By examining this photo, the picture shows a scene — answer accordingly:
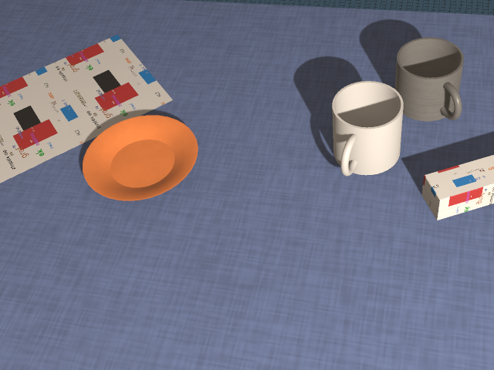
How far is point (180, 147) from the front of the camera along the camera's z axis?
3.294ft

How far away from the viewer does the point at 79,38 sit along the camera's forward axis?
122.0 cm

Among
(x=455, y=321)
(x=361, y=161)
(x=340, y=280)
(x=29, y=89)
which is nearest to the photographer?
(x=455, y=321)

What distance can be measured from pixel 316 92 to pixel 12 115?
0.47 meters

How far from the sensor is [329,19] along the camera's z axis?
3.851 feet

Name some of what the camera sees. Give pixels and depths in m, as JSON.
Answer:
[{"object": "mug", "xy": [430, 91], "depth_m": 0.954}]

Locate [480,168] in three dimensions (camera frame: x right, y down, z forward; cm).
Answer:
(28.9, -2.1, 87.7)

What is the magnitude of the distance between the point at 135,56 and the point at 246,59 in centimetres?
18.7

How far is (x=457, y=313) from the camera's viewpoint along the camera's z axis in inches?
31.32

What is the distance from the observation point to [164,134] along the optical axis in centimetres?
102.6

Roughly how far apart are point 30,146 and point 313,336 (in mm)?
526

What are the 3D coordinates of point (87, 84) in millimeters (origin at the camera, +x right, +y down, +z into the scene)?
(-255, -161, 1135)

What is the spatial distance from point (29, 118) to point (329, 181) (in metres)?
0.48

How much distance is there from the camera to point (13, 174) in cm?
102.0

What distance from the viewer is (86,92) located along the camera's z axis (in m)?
1.12

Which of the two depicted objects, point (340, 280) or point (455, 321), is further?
point (340, 280)

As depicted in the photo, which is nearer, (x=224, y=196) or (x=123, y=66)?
(x=224, y=196)

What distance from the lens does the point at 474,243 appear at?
85.3 cm
